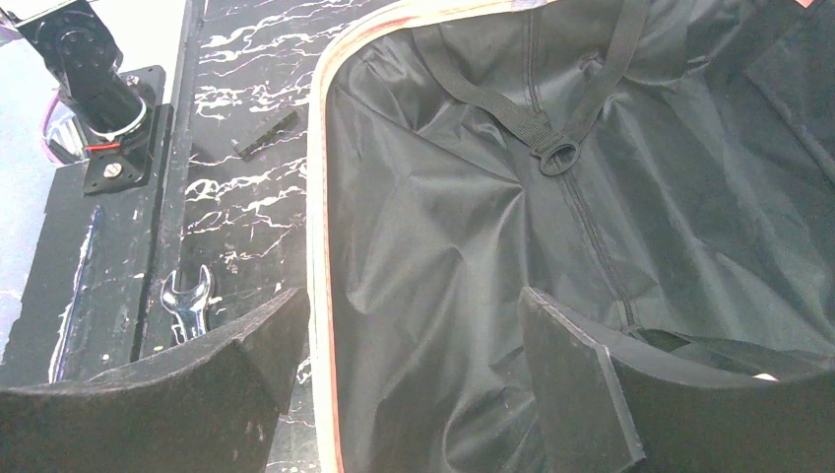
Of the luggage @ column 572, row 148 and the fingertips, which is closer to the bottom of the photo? the fingertips
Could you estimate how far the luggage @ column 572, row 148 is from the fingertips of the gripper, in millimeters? 299
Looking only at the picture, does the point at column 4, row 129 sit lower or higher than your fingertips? higher
